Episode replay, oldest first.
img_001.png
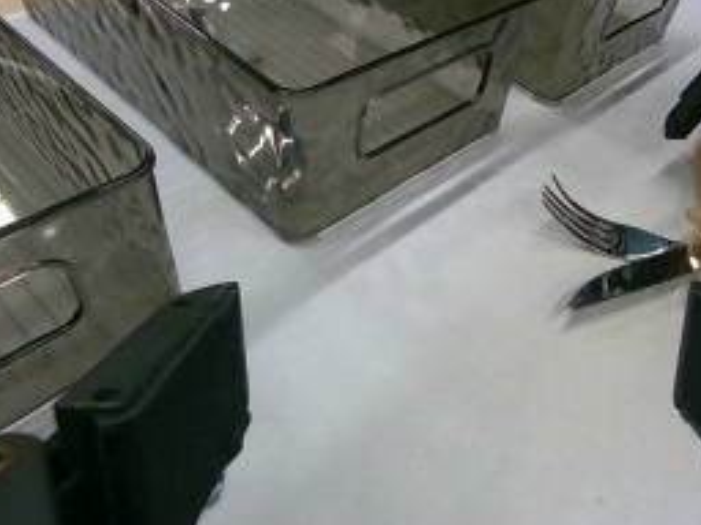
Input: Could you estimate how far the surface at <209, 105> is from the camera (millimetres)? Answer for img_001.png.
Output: 252
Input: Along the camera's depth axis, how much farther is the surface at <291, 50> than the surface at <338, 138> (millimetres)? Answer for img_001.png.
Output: 132
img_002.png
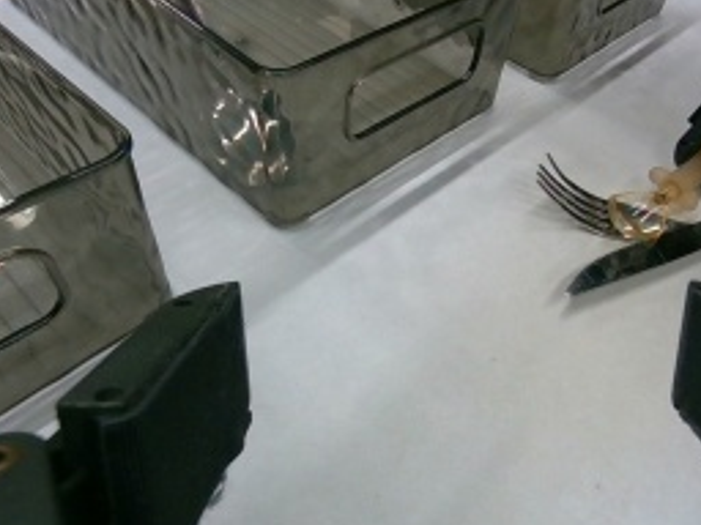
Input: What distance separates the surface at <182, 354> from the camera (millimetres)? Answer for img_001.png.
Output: 78
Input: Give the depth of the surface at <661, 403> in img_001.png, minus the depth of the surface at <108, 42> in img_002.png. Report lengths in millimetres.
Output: -71
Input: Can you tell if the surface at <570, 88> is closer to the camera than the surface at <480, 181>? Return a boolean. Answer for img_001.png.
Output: false
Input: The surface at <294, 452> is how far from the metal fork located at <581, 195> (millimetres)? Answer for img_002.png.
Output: 178
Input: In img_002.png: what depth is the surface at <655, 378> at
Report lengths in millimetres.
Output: 214
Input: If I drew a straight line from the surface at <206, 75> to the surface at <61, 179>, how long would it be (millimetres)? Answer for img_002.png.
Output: 85
